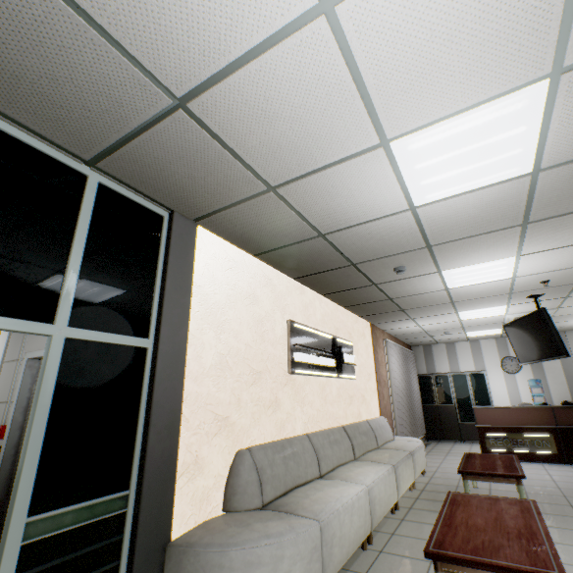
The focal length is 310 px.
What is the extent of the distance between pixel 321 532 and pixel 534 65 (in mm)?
3557

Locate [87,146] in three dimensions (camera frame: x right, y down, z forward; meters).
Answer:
(-1.41, -1.00, 2.29)

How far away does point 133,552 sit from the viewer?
2.18 meters

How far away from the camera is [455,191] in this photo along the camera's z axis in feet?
9.25

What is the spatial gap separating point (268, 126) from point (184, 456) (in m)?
2.67

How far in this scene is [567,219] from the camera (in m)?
3.29

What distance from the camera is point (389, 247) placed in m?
3.88

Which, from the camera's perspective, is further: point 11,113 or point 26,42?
point 11,113

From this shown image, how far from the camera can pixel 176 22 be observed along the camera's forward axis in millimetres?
1541

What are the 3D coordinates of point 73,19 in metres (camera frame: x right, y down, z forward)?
(-1.01, -1.27, 1.53)

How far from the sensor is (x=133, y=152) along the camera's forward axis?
7.70ft

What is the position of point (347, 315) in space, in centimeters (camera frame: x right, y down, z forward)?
(133, 62, 668)

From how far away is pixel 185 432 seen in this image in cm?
272

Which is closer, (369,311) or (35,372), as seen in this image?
(35,372)

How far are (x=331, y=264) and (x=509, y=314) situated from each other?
18.7 ft

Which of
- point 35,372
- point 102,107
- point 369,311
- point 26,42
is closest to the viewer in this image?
point 26,42

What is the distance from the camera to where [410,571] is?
9.43 ft

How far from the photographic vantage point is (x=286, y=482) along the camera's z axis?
129 inches

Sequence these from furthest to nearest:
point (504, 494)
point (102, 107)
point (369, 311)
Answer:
point (369, 311) > point (504, 494) > point (102, 107)

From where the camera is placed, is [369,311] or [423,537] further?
[369,311]

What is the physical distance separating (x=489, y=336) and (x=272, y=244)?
9684 mm

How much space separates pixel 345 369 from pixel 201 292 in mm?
3652

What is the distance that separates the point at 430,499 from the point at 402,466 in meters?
0.64
